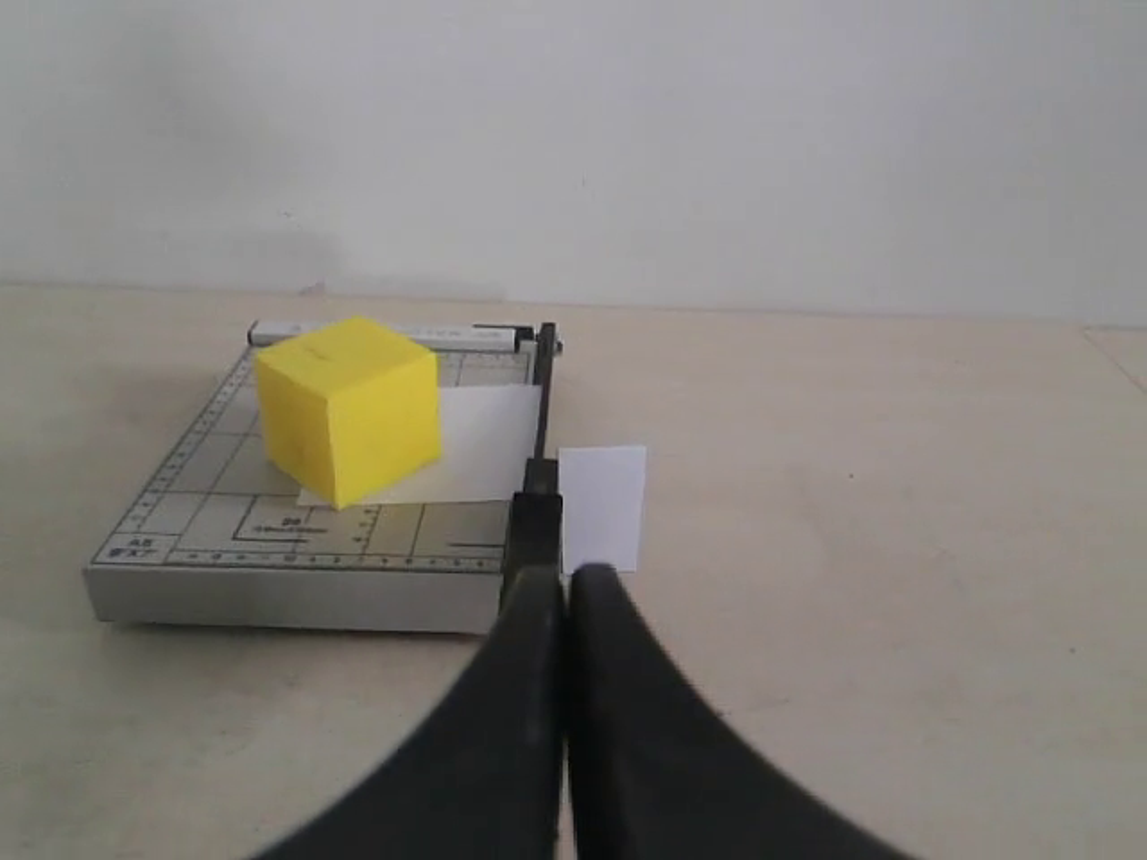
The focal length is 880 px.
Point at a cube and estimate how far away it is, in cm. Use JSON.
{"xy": [348, 389], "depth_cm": 38.4}
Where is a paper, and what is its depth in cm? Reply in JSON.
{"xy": [586, 520], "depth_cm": 45.6}
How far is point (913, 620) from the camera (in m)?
0.407
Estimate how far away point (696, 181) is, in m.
0.641
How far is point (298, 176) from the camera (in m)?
0.652
